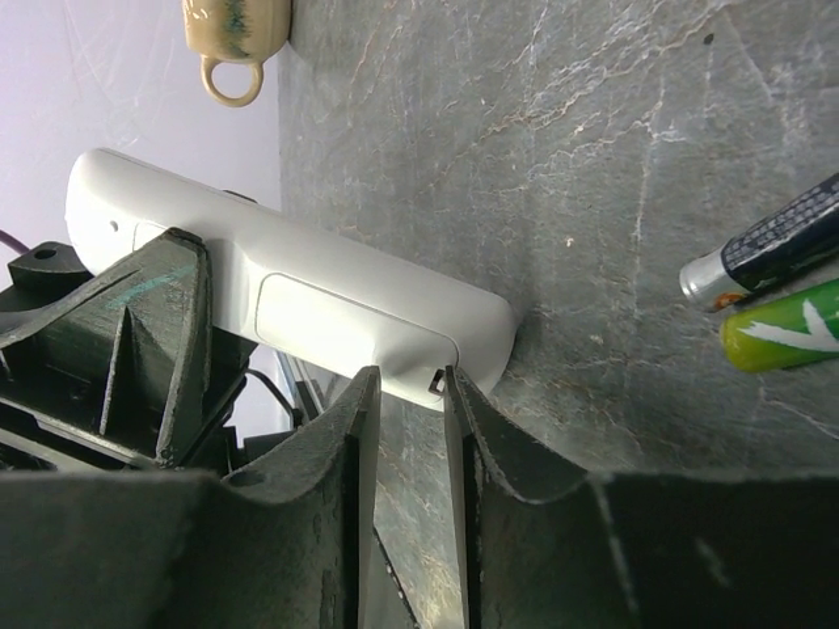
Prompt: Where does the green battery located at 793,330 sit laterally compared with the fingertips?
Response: 56 mm to the right

